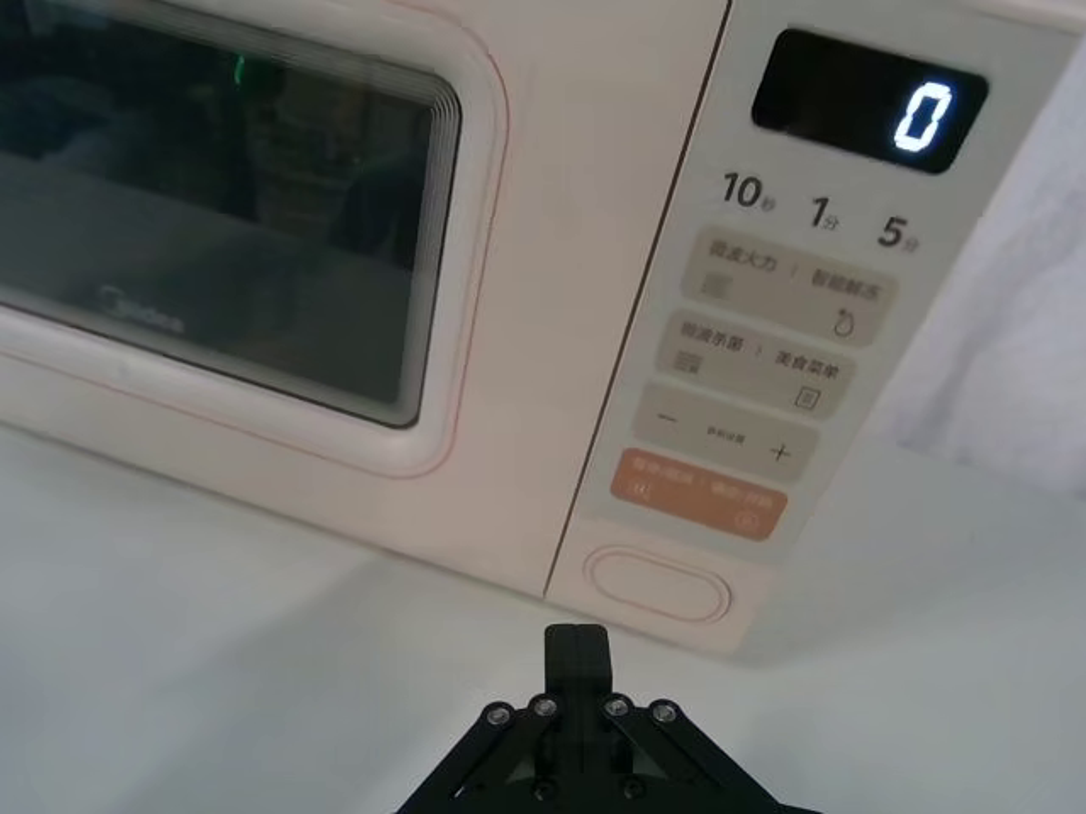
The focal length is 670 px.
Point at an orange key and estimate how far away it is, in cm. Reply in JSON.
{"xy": [705, 494], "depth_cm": 23.2}
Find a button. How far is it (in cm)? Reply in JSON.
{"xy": [659, 587], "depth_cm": 25.8}
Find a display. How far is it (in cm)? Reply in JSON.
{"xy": [869, 100], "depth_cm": 16.5}
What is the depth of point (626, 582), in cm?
26.0
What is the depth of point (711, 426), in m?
0.219
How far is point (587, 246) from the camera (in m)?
0.199
